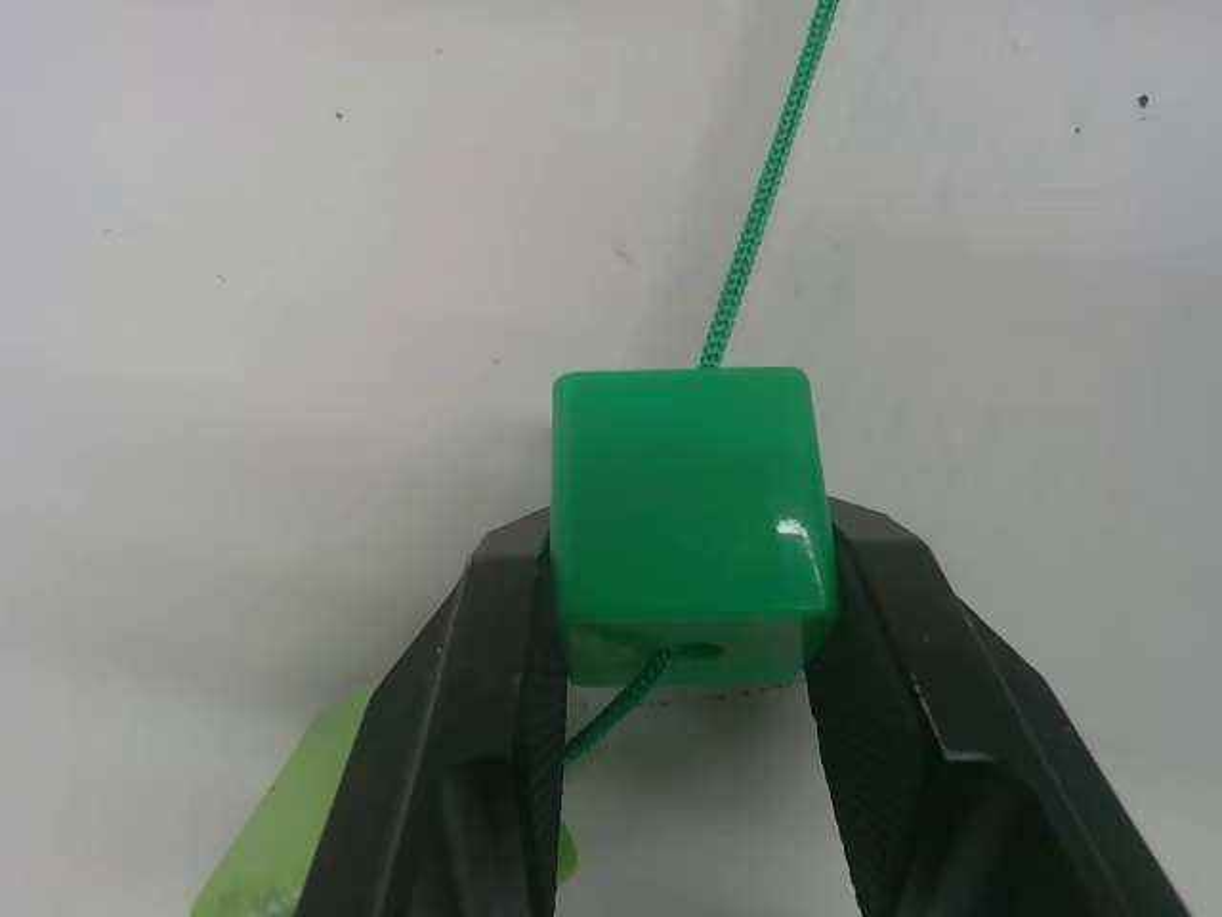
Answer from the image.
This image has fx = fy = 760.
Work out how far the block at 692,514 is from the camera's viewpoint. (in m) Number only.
0.075
